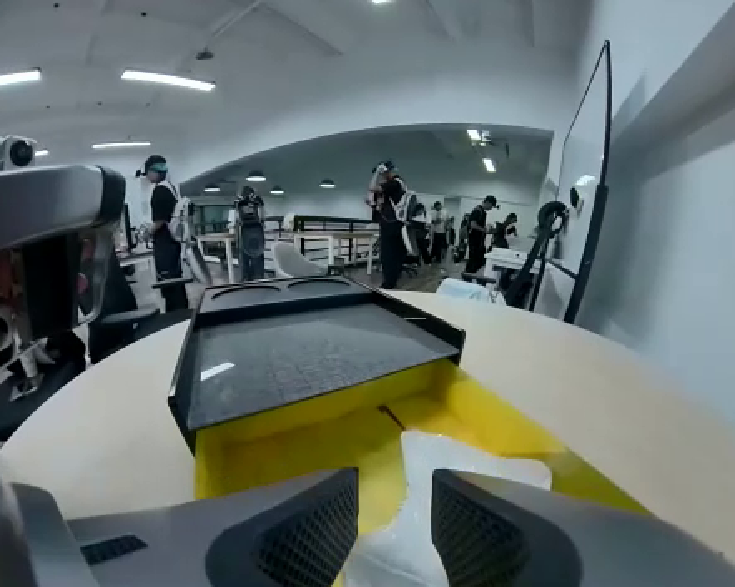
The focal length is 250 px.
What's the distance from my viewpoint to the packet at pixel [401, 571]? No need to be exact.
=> 7 centimeters
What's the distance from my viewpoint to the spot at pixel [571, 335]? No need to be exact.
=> 43 centimeters
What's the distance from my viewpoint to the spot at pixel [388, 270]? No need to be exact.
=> 391 centimeters
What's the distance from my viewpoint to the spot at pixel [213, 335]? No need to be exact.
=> 20 centimeters
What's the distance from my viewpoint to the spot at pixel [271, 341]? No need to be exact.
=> 20 centimeters
